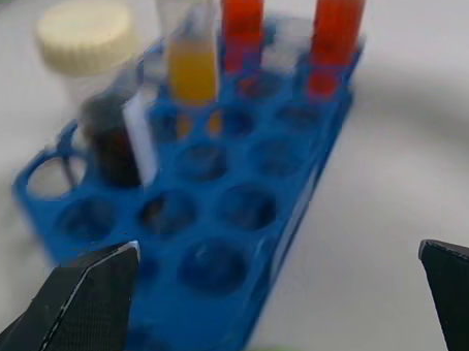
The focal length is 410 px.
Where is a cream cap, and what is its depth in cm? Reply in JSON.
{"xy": [85, 36], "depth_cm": 14.0}
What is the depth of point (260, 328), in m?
0.20
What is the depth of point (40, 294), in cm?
7.0
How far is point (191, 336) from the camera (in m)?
0.15
